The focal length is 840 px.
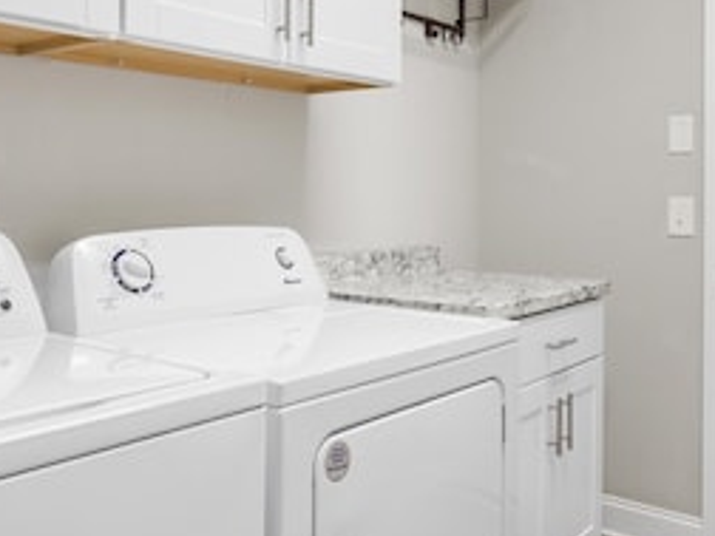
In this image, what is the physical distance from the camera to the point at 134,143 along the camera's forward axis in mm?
1897

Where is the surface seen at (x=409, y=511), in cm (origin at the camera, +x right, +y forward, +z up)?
(8, 140, -39)

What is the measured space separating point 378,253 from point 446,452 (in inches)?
47.3

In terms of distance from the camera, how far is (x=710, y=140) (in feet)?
8.73

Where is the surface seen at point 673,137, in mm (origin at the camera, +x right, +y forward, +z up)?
(1022, 2738, 431)

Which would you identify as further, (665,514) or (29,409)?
(665,514)

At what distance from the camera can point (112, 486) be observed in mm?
952

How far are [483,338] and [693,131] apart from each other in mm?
1512

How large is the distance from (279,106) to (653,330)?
1466 millimetres

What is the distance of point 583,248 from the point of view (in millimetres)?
2960

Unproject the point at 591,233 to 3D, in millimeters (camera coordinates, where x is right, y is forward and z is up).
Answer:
(806, 2938, 127)

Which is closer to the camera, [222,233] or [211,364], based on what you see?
[211,364]

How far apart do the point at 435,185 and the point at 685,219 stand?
820 millimetres

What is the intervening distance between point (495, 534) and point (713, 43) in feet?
5.85

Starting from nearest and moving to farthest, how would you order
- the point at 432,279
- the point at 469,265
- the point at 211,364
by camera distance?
the point at 211,364 → the point at 432,279 → the point at 469,265

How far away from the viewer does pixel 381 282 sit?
2385 mm

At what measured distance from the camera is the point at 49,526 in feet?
2.93

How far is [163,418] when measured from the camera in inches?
39.7

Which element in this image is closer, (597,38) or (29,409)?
(29,409)

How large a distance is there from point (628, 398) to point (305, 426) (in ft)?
6.52

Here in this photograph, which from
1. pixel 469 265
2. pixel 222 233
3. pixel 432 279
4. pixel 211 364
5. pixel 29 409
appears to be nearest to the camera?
pixel 29 409

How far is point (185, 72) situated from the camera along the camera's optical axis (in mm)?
1936

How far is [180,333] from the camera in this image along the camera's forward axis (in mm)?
1549
